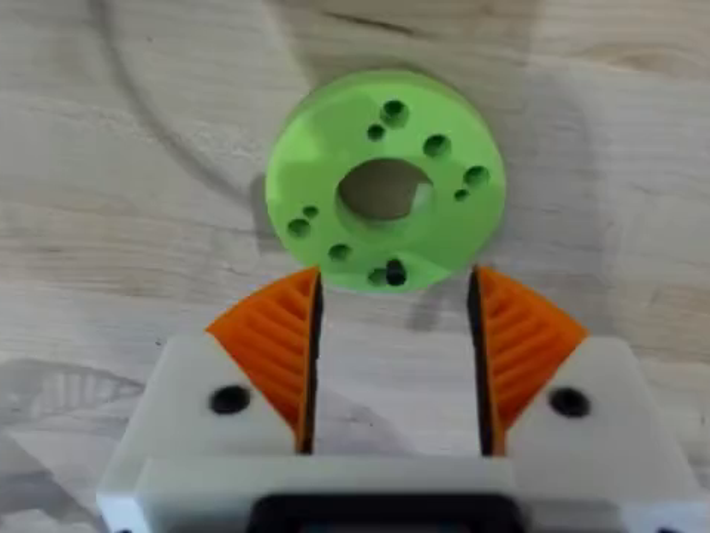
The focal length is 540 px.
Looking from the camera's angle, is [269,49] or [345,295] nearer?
[269,49]

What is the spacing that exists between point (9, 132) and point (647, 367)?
1.017 feet

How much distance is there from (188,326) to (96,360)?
0.184ft

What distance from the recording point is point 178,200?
8.89 inches

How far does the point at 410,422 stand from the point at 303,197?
16.6 centimetres

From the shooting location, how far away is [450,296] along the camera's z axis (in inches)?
9.95

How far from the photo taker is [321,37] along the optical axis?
185 mm

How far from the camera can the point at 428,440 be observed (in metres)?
0.319

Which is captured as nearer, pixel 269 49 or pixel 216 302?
pixel 269 49

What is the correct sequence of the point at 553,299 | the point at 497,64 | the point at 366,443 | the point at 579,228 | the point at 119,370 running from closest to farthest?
the point at 497,64, the point at 579,228, the point at 553,299, the point at 119,370, the point at 366,443

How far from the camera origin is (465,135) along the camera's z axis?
183 mm

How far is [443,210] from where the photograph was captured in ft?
0.659

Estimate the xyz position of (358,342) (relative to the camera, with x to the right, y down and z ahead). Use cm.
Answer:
(0.2, 3.8, 27.2)

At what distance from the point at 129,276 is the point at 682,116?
0.239m

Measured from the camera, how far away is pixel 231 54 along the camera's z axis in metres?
0.190

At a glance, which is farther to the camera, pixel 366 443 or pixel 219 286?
pixel 366 443

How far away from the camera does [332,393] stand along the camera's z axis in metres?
0.295

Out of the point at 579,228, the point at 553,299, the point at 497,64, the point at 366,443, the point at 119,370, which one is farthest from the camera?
the point at 366,443

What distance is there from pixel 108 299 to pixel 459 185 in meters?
0.171

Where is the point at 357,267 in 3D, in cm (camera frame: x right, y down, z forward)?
(0.1, 0.0, 21.8)

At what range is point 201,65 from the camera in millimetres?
193

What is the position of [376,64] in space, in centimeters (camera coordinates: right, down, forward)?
(0.8, -7.1, 19.0)

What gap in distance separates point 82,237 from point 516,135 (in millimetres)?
185
